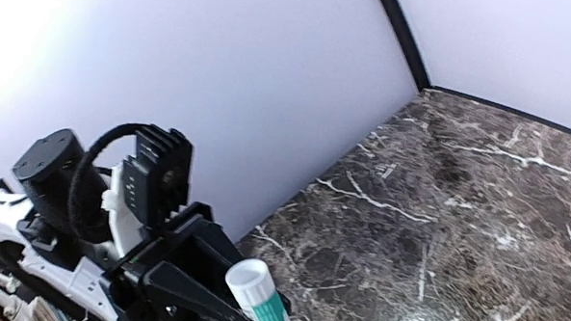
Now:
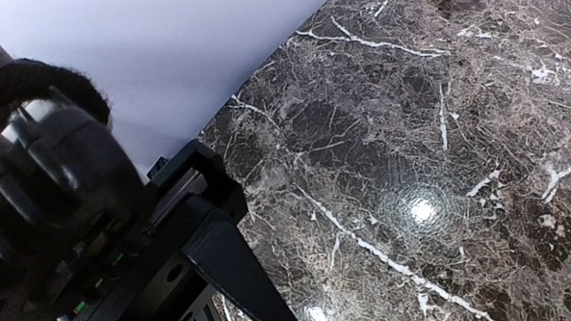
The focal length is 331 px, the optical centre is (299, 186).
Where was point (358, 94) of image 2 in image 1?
[361, 248]
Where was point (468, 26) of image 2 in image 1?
[454, 196]
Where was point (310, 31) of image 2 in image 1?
[329, 181]
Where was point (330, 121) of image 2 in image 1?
[336, 267]
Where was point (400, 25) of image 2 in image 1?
[401, 189]
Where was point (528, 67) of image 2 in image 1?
[494, 235]
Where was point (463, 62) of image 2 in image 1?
[445, 228]
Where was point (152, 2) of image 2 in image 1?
[203, 137]
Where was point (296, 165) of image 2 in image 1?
[305, 298]
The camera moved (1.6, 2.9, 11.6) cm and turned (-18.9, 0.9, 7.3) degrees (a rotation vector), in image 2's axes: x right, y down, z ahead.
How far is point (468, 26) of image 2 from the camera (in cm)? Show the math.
Match in image 1: (454, 196)
Lens distortion: too large to triangulate
Estimated depth: about 34.2 cm
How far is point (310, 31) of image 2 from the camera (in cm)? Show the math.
Match in image 1: (329, 181)
Lens distortion: too large to triangulate
Estimated depth: about 51.5 cm
